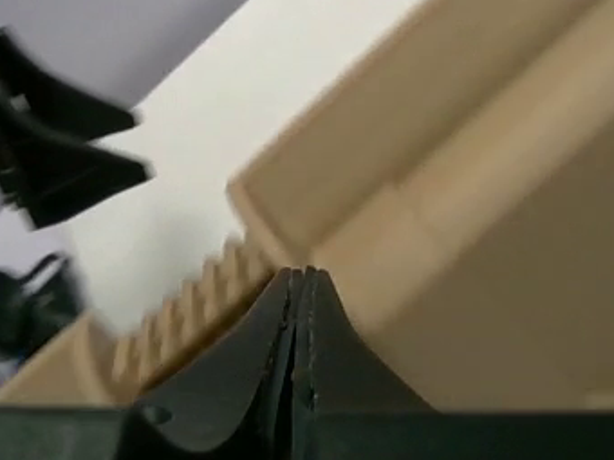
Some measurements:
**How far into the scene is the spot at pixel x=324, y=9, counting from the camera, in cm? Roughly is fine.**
The camera is 84cm from the spot at pixel x=324, y=9.

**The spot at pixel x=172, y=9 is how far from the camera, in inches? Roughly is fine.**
I'd say 38in.

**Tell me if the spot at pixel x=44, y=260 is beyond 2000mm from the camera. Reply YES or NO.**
NO

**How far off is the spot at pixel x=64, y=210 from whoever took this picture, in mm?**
494mm, roughly.

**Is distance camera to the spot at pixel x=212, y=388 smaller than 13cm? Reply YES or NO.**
YES

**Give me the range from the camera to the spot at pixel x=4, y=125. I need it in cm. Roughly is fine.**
45cm, roughly.

